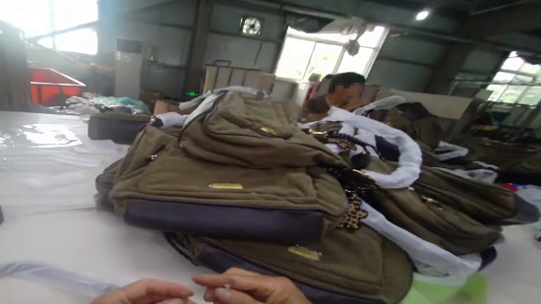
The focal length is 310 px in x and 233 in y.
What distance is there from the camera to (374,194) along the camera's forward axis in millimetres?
542

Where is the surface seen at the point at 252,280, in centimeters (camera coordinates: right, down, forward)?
(-1.4, 15.4, 26.4)

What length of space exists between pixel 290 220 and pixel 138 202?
7.86 inches

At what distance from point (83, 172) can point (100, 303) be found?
626 mm

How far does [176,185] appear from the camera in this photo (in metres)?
0.403

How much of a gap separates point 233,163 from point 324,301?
0.879ft

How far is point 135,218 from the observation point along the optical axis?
364mm

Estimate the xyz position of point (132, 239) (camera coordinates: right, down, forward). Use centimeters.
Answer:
(-23.0, 19.6, 46.3)

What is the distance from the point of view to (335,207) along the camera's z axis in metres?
0.423

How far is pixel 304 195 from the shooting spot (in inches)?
16.32

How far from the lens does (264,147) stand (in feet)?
1.403

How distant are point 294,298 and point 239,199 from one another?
174 millimetres

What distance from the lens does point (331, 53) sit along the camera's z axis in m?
9.158

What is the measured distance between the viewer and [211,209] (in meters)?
0.382

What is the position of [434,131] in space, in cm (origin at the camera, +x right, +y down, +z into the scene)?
(59.7, -8.4, 141.0)

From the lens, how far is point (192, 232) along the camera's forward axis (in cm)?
37.6
